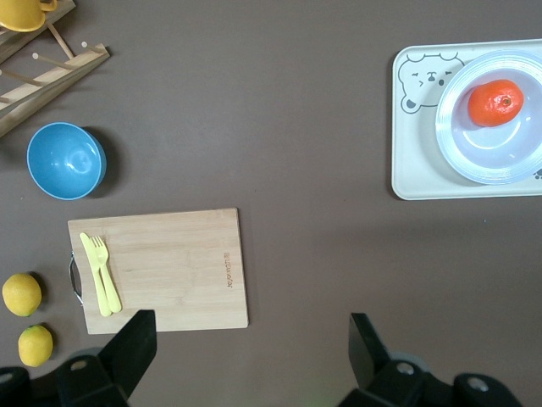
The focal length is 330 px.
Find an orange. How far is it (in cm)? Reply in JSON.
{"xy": [496, 102], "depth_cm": 52.1}
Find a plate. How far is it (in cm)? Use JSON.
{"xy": [448, 145], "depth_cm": 58.5}
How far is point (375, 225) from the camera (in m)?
0.618
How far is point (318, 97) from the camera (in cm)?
58.7
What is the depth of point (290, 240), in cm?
63.0
